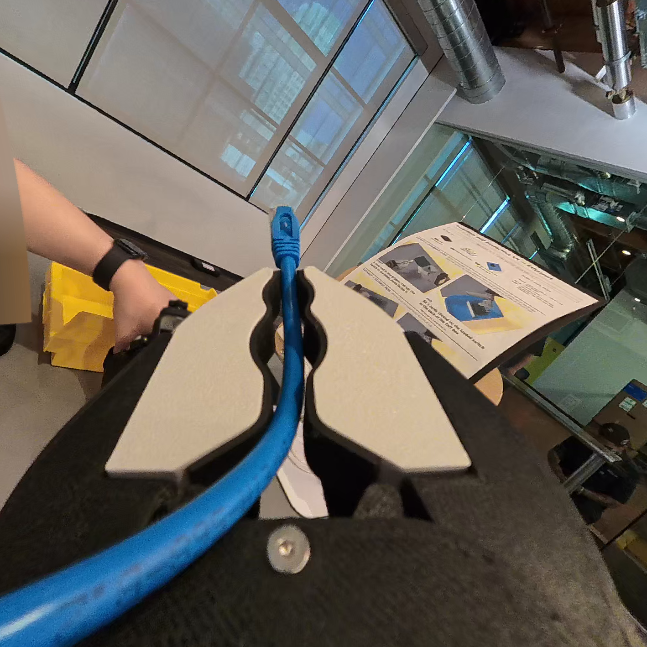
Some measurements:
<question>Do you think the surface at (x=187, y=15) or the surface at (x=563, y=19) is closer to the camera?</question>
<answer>surface at (x=187, y=15)</answer>
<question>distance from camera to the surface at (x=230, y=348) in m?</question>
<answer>0.09</answer>
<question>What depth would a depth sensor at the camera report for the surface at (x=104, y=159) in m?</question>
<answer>2.47</answer>
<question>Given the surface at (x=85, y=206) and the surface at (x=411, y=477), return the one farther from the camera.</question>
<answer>surface at (x=85, y=206)</answer>
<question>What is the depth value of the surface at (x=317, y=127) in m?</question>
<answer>3.32</answer>
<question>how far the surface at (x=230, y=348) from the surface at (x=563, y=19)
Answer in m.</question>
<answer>4.26</answer>
